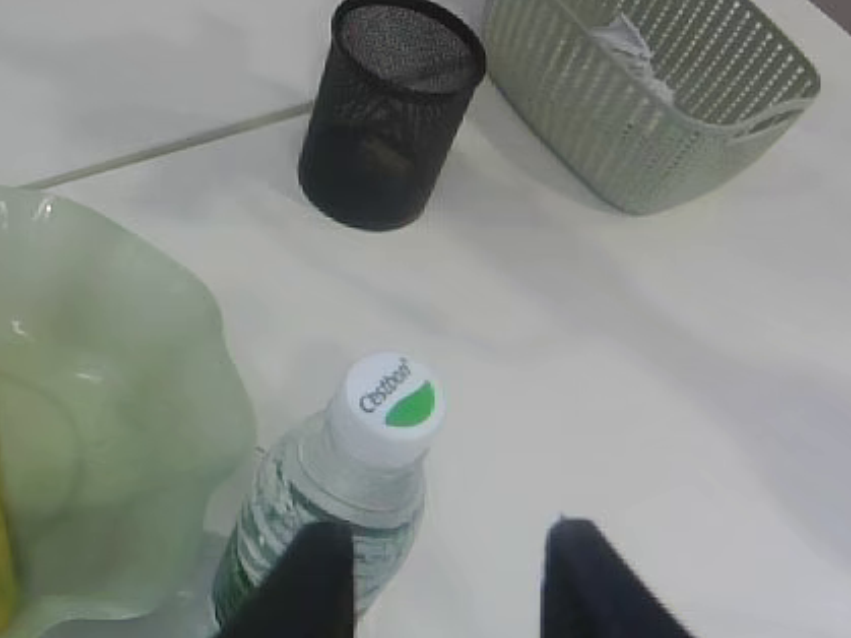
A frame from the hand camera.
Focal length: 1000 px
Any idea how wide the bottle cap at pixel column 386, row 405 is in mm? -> 30 millimetres
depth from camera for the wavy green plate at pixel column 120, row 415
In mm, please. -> 447 millimetres
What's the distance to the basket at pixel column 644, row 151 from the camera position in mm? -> 609 millimetres
